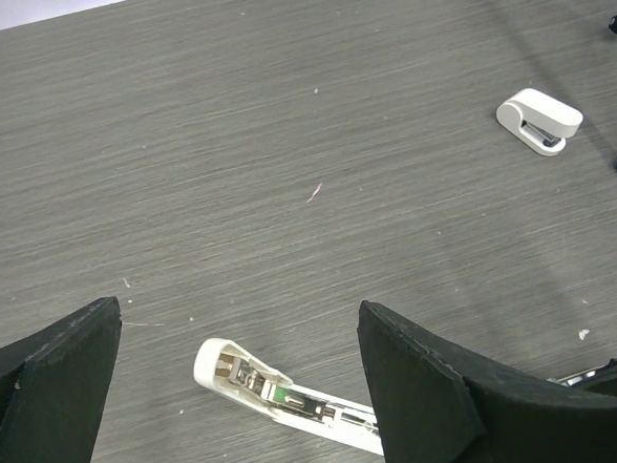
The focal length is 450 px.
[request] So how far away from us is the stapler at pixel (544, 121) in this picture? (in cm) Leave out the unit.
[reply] 39.6
